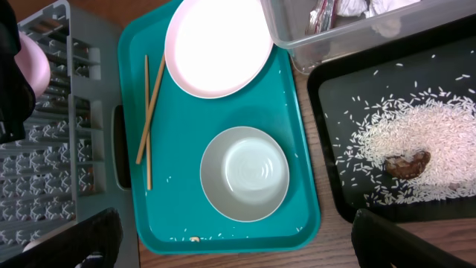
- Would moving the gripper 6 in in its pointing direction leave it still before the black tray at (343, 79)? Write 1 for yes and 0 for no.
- 1
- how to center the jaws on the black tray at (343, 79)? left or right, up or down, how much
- It needs 5.3 in to the right and 0.2 in up.
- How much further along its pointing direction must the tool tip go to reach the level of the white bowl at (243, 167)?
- Estimated 8.8 in.
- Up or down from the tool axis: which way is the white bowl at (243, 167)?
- To aim directly at the white bowl at (243, 167), the end effector must shift, in its own frame, down.
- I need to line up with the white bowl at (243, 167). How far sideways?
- Looks like 0.4 in to the right.
